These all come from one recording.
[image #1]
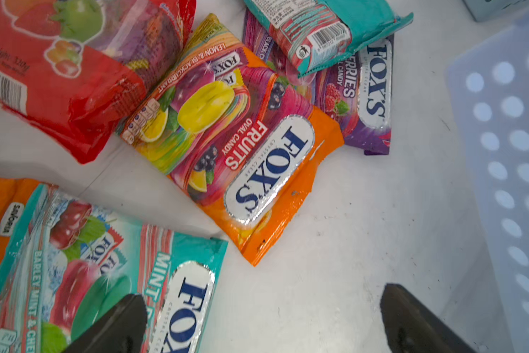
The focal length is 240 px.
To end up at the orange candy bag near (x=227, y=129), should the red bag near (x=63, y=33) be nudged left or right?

right

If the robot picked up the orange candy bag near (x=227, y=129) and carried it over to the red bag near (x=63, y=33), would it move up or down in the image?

up

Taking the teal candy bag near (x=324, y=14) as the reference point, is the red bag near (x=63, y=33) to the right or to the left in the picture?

left

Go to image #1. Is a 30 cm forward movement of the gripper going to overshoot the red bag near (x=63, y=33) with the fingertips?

yes

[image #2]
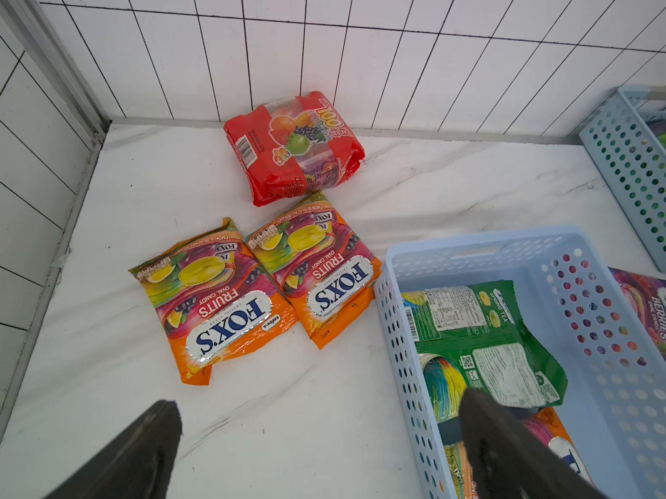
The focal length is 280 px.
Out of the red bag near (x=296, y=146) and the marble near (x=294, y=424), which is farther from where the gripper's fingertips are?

red bag

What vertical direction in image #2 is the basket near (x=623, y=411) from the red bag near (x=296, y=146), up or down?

down

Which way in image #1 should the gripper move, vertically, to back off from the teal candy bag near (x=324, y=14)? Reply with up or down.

down

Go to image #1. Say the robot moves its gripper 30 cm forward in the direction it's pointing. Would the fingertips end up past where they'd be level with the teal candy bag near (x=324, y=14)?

yes

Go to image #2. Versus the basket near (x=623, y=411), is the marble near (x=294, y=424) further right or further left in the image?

left

